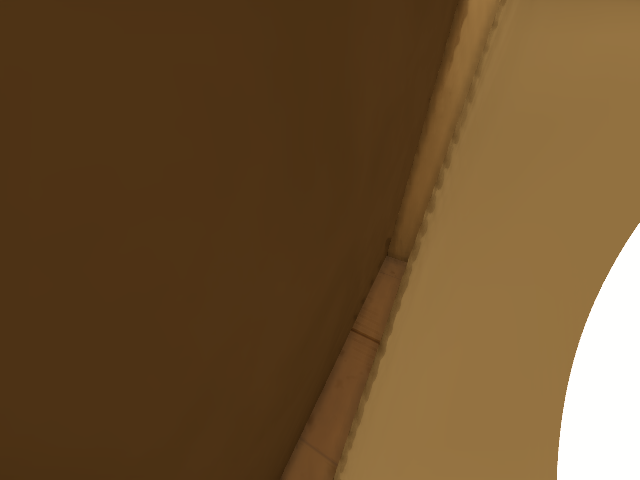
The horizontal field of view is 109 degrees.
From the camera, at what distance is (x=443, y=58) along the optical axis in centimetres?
103.5

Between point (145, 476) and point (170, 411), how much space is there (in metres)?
0.058

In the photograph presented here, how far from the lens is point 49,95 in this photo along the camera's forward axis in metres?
0.088

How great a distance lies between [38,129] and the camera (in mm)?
89

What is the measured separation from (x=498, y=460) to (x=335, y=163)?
359 millimetres

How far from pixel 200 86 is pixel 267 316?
0.846 feet

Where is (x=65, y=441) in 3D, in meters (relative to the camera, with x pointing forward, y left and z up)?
(0.132, 0.146, -0.116)

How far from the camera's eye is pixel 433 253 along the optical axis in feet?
0.343

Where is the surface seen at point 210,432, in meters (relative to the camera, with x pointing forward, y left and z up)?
(0.271, 0.129, -0.226)

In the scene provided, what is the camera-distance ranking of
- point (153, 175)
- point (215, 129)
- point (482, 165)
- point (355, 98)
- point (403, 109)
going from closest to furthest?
point (482, 165) → point (153, 175) → point (215, 129) → point (355, 98) → point (403, 109)

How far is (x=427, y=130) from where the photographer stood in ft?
3.930

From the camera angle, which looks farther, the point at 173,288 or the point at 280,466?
the point at 280,466

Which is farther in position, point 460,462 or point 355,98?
point 355,98

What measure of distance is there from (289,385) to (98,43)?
57.1 cm

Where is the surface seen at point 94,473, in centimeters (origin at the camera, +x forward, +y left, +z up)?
(15.5, 15.1, -15.7)

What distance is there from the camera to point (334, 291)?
0.602 m

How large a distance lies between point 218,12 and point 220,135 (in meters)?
0.066

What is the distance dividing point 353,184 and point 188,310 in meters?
0.366

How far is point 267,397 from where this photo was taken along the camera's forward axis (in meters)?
0.405

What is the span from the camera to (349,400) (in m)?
0.928

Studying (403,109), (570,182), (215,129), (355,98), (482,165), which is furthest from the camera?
(403,109)

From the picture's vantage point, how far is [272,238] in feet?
0.850

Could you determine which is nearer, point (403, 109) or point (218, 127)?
point (218, 127)
